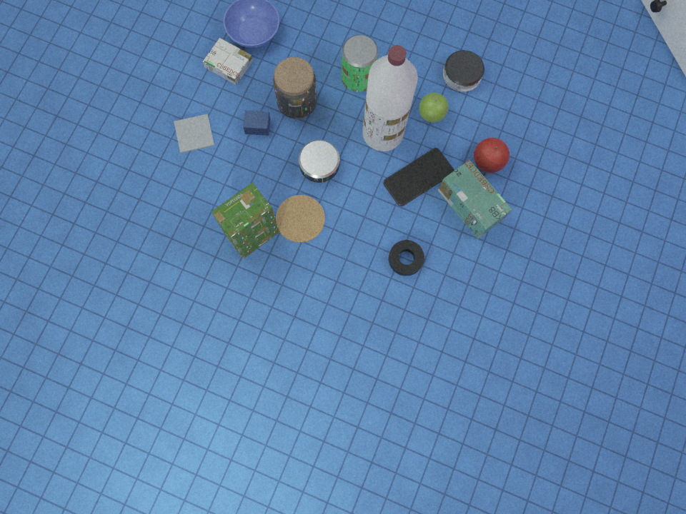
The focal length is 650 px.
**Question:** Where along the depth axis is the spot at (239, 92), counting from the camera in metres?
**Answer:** 1.40

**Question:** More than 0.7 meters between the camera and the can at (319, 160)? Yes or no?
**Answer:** Yes

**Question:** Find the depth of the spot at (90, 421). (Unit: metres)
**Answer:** 1.23

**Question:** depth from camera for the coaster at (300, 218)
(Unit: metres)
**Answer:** 1.33

